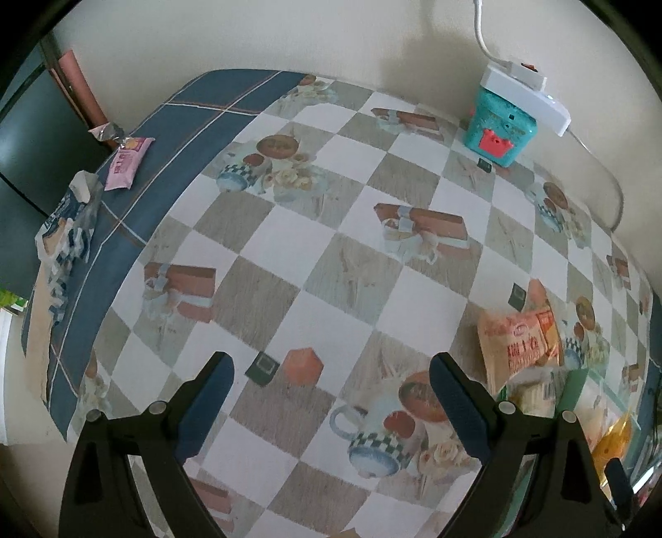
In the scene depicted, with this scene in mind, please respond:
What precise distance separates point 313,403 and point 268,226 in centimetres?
15.9

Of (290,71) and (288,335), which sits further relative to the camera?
(290,71)

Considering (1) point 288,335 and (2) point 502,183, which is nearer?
(1) point 288,335

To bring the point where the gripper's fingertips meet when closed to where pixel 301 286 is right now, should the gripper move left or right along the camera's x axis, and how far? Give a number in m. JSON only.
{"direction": "left", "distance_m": 0.023}

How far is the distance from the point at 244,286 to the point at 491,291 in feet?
0.74

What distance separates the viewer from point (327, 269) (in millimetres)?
213

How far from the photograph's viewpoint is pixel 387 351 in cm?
19.1

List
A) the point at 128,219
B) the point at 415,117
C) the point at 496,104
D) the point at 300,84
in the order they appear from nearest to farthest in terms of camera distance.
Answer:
the point at 496,104 < the point at 128,219 < the point at 415,117 < the point at 300,84

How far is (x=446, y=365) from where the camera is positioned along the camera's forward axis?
9.3 cm

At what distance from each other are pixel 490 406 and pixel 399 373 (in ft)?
0.40

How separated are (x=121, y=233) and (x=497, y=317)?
403mm

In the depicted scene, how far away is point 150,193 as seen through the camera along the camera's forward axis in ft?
0.82

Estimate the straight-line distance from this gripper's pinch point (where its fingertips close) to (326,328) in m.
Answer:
0.07

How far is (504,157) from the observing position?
24.0 cm

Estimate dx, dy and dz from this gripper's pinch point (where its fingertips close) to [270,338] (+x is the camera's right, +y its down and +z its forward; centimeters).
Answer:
(-4.7, 0.8, 6.5)

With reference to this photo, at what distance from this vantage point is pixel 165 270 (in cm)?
21.5

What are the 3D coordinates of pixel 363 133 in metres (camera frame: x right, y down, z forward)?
(0.041, -0.182, 0.268)

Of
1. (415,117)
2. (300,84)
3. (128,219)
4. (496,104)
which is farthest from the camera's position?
(300,84)

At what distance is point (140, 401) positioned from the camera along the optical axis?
17.3cm

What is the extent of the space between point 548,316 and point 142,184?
19.17 inches

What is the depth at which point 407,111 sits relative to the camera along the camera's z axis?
28.6 cm

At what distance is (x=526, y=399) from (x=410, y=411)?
4.26 inches

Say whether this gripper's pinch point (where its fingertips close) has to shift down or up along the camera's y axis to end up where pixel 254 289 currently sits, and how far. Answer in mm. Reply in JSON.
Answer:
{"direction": "up", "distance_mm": 30}

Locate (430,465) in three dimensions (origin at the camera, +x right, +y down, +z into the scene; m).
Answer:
(0.083, 0.149, 0.159)

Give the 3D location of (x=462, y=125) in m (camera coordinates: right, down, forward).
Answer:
(0.194, -0.233, 0.281)

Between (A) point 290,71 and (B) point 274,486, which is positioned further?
(A) point 290,71

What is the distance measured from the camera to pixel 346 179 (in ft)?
0.80
